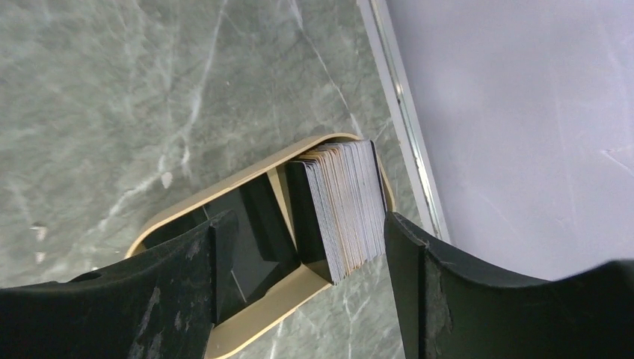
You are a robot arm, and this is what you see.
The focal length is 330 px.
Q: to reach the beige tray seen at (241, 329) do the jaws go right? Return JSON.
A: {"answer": false}
